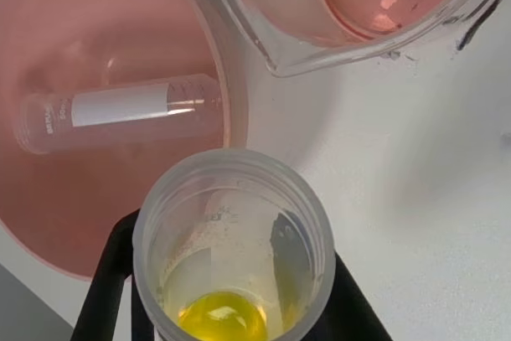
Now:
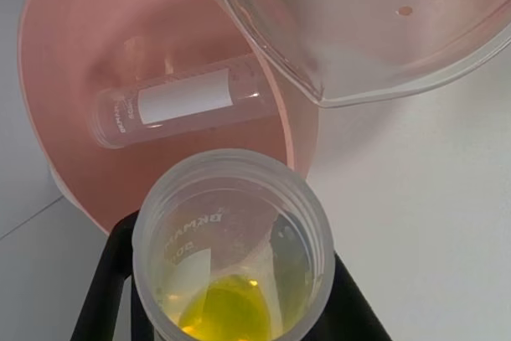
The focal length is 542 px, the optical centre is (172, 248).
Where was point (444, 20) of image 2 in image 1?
[358, 79]
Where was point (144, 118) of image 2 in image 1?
[76, 122]
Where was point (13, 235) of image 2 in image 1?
out of view
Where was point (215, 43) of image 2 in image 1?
[153, 73]
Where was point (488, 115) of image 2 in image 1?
[388, 167]
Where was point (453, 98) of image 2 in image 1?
[359, 149]
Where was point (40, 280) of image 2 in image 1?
out of view
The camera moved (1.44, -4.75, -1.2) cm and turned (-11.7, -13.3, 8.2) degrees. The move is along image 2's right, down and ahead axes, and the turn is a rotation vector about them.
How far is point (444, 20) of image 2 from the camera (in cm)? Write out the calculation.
Match in image 1: (358, 79)
Lens distortion: small
With the camera's turn undone = (358, 79) rotated by (11.7, 13.3, -8.2) degrees = (501, -125)
Parallax in y = -125 - 20 = -145 px
Pixels from centre = -125 - 248 = -373 px
Depth = (focal length × move down - pixels from centre × move ahead) / parallax = (542 × (-4.75) - (-373) × (-1.2)) / (-145) = (-2574.5 - 447.6) / (-145) = -3022.1 / (-145) = 20.8 cm
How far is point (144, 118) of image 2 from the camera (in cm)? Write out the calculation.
Match in image 1: (76, 122)
Lens distortion: small
With the camera's turn undone = (76, 122) rotated by (11.7, 13.3, -8.2) degrees = (175, 8)
Parallax in y = 8 - 118 = -110 px
Pixels from centre = 8 - 248 = -240 px
Depth = (focal length × move down - pixels from centre × move ahead) / parallax = (542 × (-4.75) - (-240) × (-1.2)) / (-110) = (-2574.5 - 288) / (-110) = -2862.5 / (-110) = 26.0 cm
